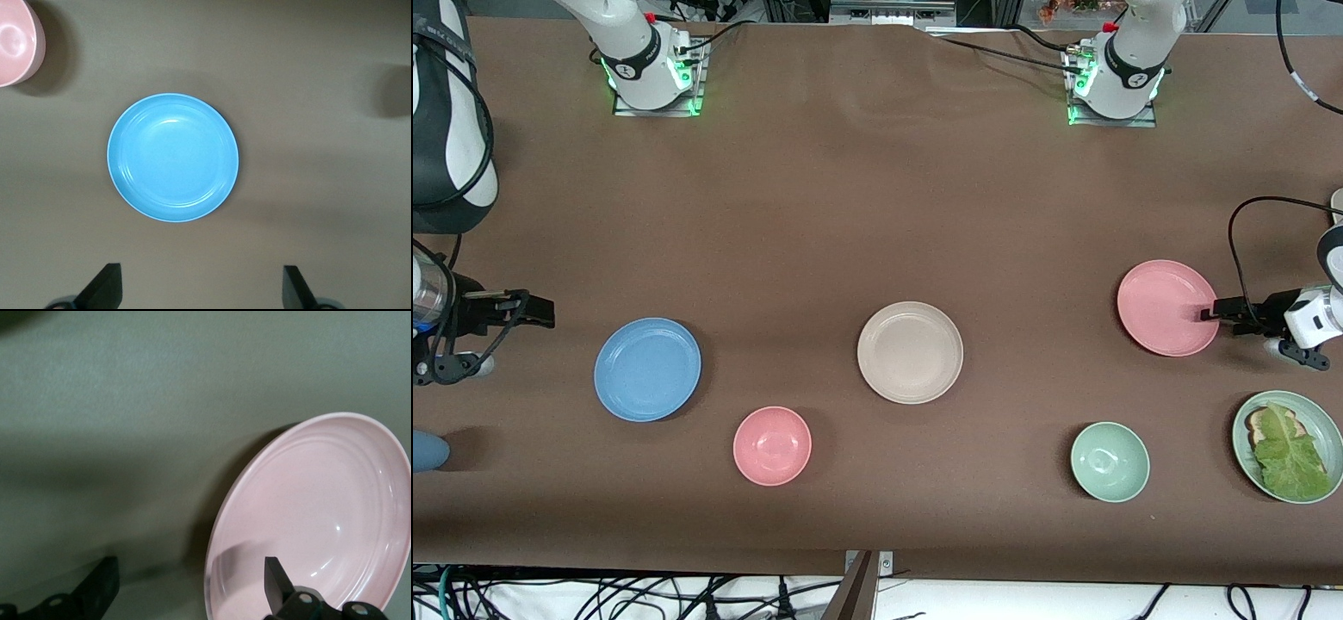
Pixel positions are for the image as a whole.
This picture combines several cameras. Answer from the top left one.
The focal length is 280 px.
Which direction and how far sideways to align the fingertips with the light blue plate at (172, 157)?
66 millimeters left
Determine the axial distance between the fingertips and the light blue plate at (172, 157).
278 millimeters
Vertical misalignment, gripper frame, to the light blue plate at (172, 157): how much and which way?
49 millimeters up
